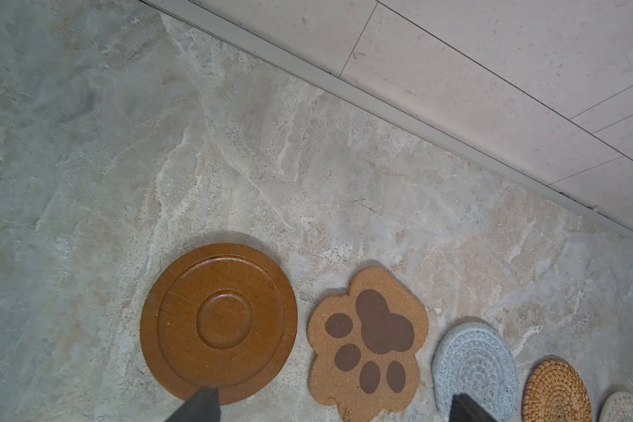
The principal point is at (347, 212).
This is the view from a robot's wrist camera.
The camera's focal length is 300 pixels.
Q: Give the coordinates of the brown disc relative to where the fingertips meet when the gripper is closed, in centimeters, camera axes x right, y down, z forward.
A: (-8.9, 1.4, 12.7)
